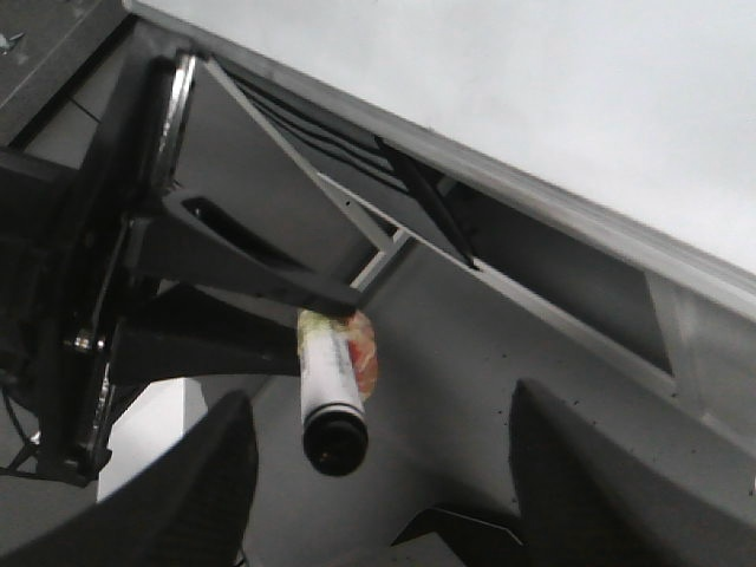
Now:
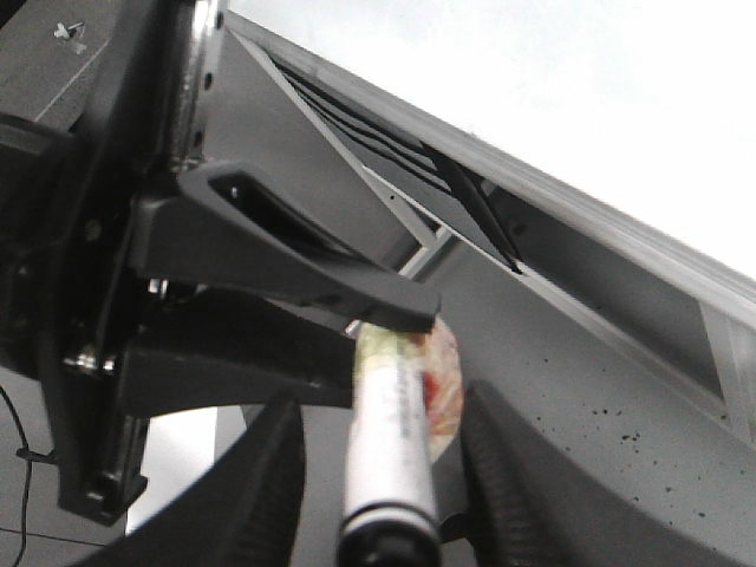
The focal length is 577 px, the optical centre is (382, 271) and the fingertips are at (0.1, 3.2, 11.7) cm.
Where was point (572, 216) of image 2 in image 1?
[528, 201]
